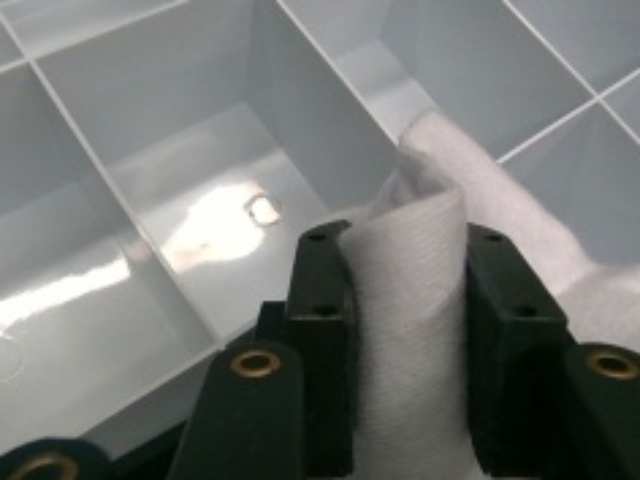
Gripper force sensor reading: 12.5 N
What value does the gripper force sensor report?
12.5 N
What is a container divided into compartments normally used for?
Sorting and storing small items.
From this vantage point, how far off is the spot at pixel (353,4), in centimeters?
27.9
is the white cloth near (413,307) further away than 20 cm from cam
no
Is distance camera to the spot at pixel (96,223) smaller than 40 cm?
yes
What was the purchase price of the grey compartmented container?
The photo cannot show its price.
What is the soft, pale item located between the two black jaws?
It is a piece of white or light grey fabric.
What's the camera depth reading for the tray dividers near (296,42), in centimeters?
22.5
